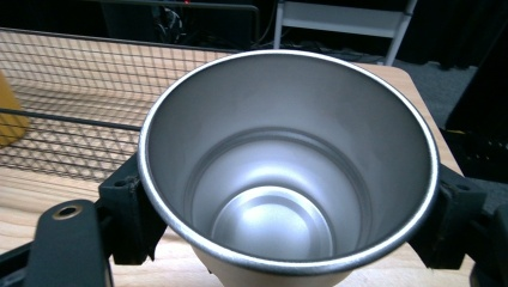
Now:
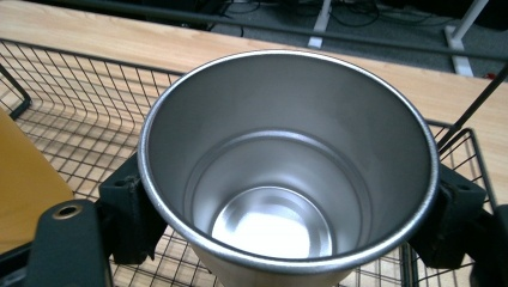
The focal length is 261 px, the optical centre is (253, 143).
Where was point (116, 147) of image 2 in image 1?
[63, 101]
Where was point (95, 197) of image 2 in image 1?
[43, 125]
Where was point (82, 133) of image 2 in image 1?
[38, 95]
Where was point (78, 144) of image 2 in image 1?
[35, 100]
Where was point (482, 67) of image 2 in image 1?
hidden
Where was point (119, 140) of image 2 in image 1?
[66, 97]
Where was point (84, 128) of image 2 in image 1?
[41, 92]
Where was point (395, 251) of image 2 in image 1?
hidden
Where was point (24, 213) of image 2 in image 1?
out of view
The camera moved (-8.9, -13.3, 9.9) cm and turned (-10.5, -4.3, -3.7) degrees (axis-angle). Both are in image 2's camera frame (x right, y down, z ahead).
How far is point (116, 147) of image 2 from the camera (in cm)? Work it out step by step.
In image 1: (63, 101)
Lens distortion: small
With the camera's turn undone = (63, 101) rotated by (10.5, 4.3, 3.7) degrees = (87, 42)
Disparity in y = 42 - 147 = -105 px
Pixels from centre = 42 - 143 = -101 px
Depth = (focal length × move down - pixels from centre × move ahead) / disparity = (261 × (-13.3) - (-101) × 9.9) / (-105) = (-3471.3 - (-999.9)) / (-105) = -2471.4 / (-105) = 23.5 cm
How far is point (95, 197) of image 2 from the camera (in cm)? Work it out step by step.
In image 1: (43, 125)
Lens distortion: small
With the camera's turn undone = (43, 125) rotated by (10.5, 4.3, 3.7) degrees = (70, 65)
Disparity in y = 65 - 197 = -132 px
Pixels from centre = 65 - 143 = -78 px
Depth = (focal length × move down - pixels from centre × move ahead) / disparity = (261 × (-13.3) - (-78) × 9.9) / (-132) = (-3471.3 - (-772.2)) / (-132) = -2699.1 / (-132) = 20.4 cm
